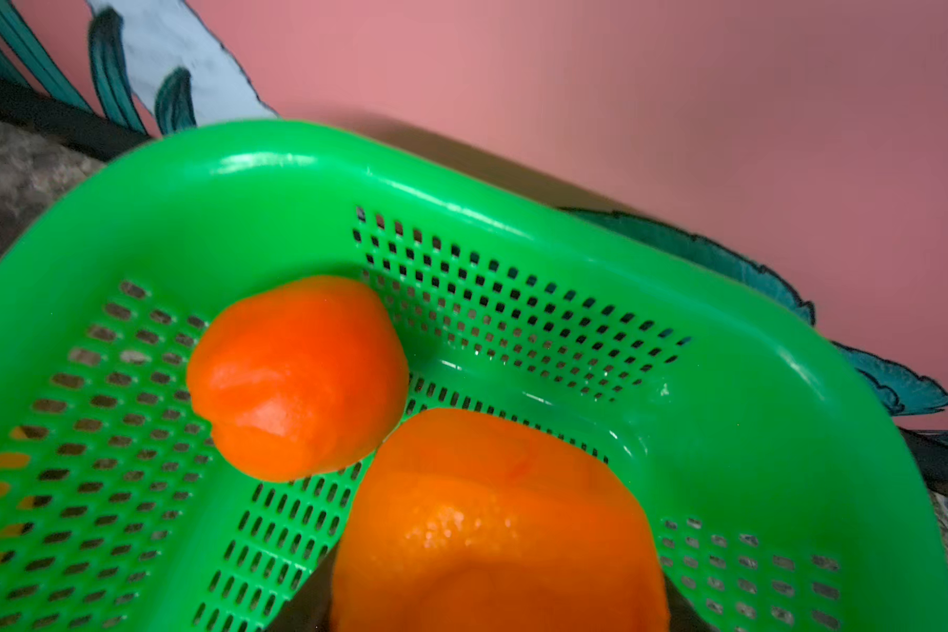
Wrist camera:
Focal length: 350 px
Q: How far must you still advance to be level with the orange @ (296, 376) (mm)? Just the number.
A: 34
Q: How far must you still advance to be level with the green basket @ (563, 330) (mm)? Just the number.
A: 70
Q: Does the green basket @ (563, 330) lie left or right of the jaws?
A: right
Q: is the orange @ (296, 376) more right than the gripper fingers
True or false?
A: False
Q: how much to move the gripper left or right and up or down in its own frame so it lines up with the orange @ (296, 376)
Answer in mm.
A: 62 left / 22 up
